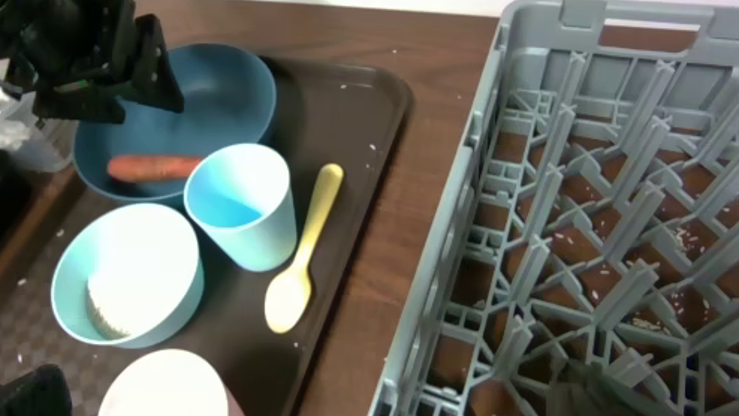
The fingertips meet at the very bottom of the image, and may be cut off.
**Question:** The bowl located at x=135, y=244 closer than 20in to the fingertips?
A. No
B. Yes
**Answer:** B

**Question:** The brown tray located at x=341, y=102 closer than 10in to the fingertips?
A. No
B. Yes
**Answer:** A

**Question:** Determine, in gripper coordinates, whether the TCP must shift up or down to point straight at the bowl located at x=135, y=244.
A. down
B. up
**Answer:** A

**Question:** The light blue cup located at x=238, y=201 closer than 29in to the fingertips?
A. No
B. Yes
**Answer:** B

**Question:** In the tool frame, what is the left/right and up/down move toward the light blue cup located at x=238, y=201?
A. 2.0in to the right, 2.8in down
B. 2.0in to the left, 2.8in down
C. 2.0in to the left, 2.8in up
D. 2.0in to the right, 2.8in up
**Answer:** B

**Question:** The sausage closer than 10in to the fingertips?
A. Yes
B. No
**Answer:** B

